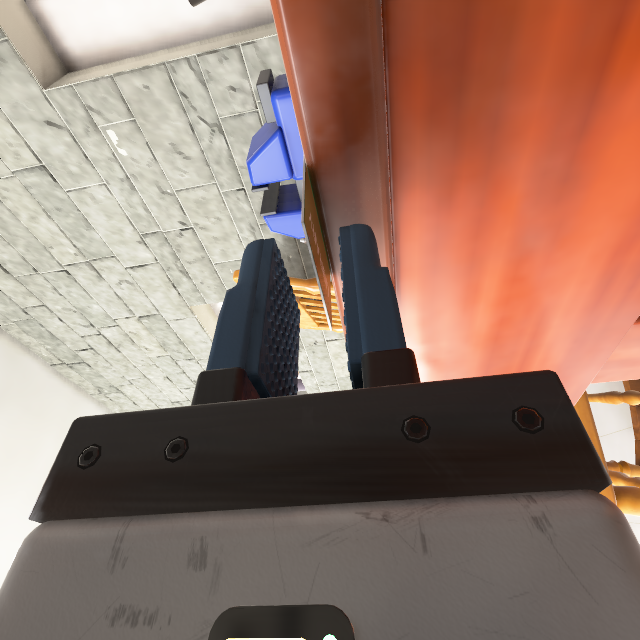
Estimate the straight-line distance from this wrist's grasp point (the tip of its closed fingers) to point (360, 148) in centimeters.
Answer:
4.6

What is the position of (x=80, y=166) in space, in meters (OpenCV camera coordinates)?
(-0.645, -0.413, 0.980)

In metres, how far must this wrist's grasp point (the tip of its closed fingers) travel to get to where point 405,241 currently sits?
0.059

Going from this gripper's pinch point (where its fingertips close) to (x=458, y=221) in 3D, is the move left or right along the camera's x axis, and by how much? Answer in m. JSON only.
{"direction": "right", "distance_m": 0.062}

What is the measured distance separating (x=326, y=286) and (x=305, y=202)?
4.0cm

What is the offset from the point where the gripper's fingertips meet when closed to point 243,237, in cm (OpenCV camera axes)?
(-24.3, -24.7, 103.3)

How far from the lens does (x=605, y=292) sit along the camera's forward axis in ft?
0.640

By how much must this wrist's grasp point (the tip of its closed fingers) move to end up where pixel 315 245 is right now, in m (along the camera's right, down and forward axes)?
(-0.001, -0.010, 0.000)

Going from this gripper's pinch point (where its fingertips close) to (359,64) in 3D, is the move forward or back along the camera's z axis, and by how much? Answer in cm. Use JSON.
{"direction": "back", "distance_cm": 2.3}

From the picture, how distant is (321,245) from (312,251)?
32 mm

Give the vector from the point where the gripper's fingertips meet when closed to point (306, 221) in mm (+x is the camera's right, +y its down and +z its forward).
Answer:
(-3, -15, -15)

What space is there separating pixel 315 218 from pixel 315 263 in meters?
0.027

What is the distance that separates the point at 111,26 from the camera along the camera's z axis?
86.4 cm

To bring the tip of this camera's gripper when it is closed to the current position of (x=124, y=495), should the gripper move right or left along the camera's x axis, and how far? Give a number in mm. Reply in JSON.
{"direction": "left", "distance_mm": 33}

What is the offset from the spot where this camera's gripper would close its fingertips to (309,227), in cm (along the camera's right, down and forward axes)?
(-0.3, -1.4, -1.0)

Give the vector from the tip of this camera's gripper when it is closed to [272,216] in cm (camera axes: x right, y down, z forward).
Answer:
(-7.8, -15.7, 47.8)

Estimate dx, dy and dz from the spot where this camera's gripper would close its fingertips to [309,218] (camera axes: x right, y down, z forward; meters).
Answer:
(-0.003, -0.018, -0.007)

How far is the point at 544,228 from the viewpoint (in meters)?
0.164

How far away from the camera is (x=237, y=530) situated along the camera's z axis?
0.055m

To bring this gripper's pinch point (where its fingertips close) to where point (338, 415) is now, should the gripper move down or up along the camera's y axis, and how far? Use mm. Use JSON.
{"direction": "down", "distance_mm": 33}
